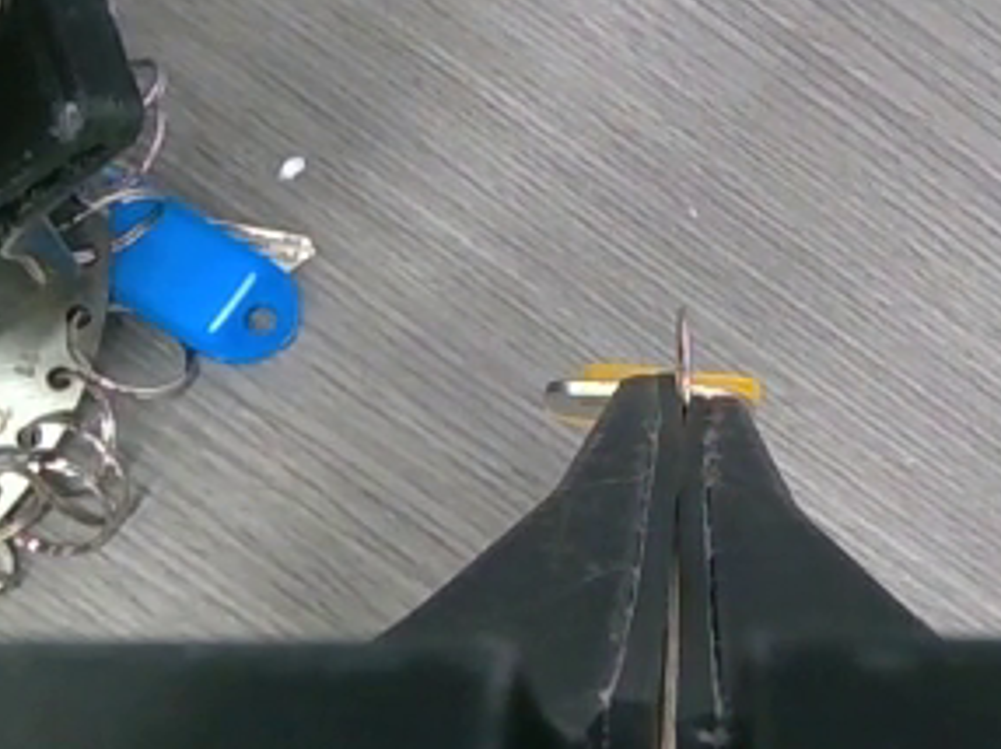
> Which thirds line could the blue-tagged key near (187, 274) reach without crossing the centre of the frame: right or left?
Left.
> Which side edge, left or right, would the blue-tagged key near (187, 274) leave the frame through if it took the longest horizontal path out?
Right.
